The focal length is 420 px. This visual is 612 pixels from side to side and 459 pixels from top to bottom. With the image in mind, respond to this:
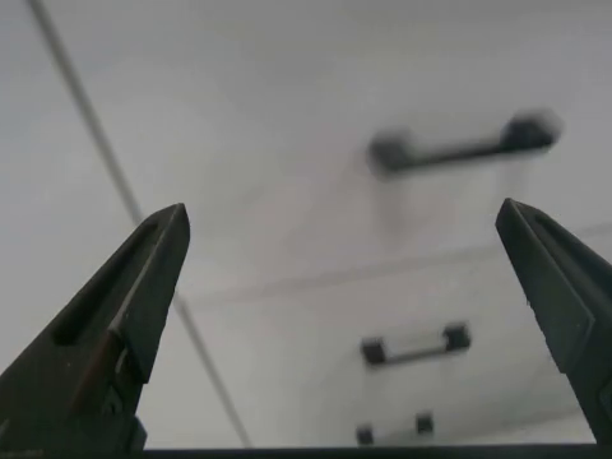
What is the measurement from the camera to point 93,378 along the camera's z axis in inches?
2.91

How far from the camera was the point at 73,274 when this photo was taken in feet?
0.779

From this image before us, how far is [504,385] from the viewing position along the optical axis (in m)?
0.505

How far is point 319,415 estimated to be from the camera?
44.9 centimetres

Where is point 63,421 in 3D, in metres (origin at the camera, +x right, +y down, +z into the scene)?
(-0.038, 0.030, 0.064)

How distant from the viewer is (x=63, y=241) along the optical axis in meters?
0.219

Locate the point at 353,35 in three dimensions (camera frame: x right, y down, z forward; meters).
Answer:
(0.020, -0.082, 0.175)

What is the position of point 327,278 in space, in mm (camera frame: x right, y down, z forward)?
(15, 34, 287)

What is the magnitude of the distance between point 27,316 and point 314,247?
18.0 centimetres

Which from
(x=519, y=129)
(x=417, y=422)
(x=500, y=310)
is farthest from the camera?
(x=417, y=422)

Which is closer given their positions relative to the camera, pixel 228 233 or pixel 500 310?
pixel 228 233

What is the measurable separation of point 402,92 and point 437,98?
0.80 inches

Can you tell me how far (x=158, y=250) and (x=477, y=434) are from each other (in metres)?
0.699

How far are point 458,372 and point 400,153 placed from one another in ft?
1.054

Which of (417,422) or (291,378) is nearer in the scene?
(291,378)

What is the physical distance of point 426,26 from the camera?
0.178 m

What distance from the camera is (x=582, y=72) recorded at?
209 mm

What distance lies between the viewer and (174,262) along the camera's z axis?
0.117 m

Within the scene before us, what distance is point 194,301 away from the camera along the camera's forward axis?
0.275 metres

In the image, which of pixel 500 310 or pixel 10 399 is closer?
pixel 10 399

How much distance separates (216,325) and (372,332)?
13.4 cm

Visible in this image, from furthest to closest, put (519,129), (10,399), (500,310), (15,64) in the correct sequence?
1. (500,310)
2. (519,129)
3. (15,64)
4. (10,399)

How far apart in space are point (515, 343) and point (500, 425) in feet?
0.977
